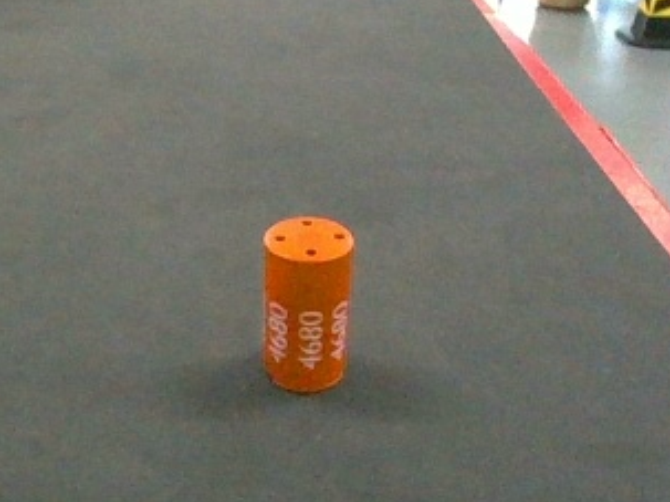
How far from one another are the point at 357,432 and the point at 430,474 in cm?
4.2

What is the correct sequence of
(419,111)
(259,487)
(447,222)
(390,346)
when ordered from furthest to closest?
(419,111) → (447,222) → (390,346) → (259,487)

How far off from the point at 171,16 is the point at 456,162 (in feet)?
1.827

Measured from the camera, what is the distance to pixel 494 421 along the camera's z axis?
1.478ft

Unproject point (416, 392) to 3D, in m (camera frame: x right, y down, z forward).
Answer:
(0.041, 0.074, 0.467)

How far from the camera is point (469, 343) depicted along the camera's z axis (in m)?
0.510

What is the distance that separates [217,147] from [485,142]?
0.238 meters

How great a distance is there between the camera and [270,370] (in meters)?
0.464

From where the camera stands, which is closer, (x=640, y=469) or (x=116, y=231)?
(x=640, y=469)

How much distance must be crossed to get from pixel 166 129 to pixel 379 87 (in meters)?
0.243

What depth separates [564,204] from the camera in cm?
69.3

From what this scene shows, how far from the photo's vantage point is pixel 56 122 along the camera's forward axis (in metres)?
0.794

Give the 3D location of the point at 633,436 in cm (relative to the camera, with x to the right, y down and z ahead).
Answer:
(14.5, 9.1, 44.9)

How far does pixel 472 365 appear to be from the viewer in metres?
0.492

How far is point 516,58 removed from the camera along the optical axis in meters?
1.031

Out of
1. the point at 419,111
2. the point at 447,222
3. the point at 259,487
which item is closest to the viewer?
the point at 259,487

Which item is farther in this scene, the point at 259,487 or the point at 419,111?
the point at 419,111

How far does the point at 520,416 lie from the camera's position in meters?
0.456

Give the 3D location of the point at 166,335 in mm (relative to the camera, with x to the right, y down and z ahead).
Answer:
(-96, 48, 499)

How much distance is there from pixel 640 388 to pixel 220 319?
232mm

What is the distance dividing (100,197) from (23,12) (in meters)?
0.620

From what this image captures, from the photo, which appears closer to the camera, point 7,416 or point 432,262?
point 7,416

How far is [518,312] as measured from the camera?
545 millimetres
